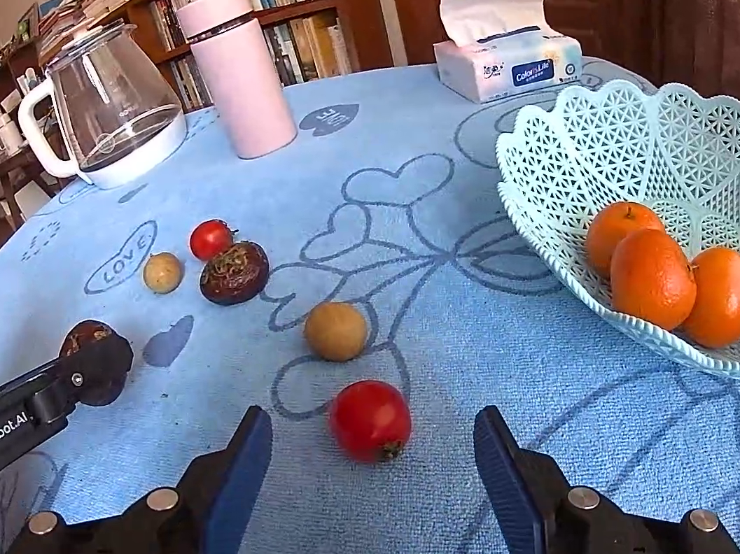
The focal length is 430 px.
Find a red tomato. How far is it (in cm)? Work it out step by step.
Pixel: (367, 415)
Edges: (363, 380), (376, 461)
Size in the image = √((376 - 363)² + (461 - 380)²) = 82 px
True size ≈ 2.9 cm
Depth = focal length × true size / size in the image = 430 × 2.9 / 82 = 15.2 cm
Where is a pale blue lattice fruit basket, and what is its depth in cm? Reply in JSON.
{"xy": [589, 134], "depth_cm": 21.8}
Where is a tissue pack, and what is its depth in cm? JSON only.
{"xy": [504, 49], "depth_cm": 32.5}
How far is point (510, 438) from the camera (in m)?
0.093
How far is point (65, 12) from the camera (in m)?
1.129
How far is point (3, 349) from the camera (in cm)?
25.9
